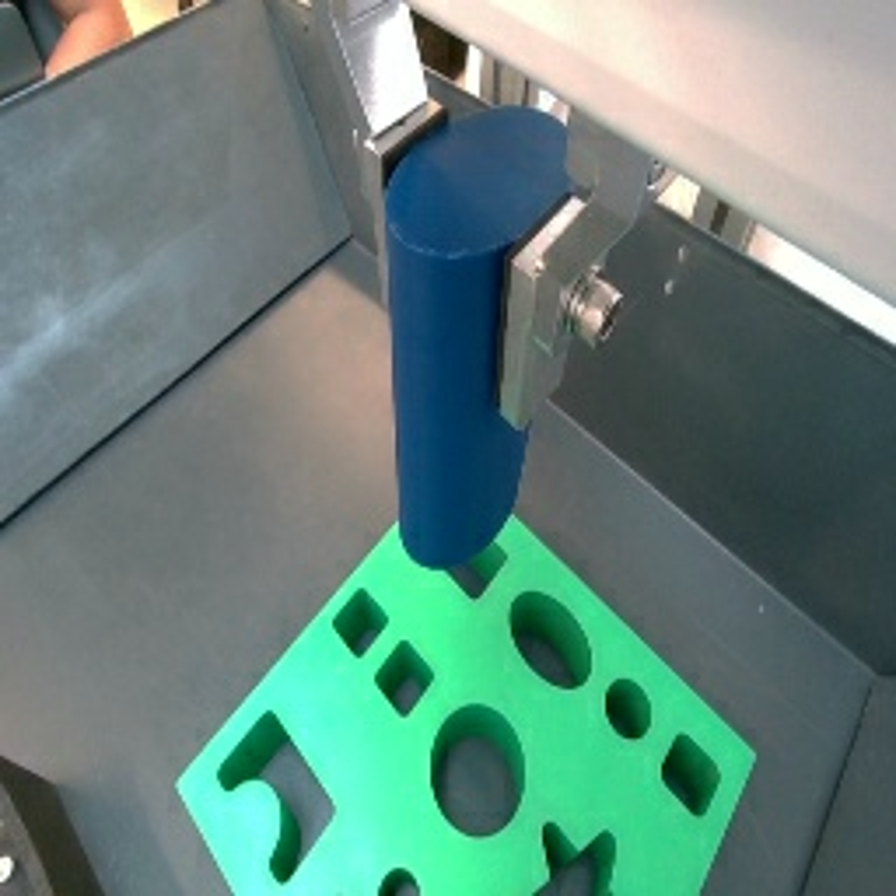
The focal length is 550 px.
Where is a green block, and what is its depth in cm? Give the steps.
Pixel: (610, 757)
Endpoints: (239, 708), (708, 708)
Size in pixels = 708 - 239 = 469 px
Actual size ≈ 27.8 cm
Distance = focal length × actual size / size in pixels = 550 × 27.8 / 469 = 32.6 cm
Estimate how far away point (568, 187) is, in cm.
12.5
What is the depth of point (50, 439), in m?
0.450
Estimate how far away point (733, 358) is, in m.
0.359
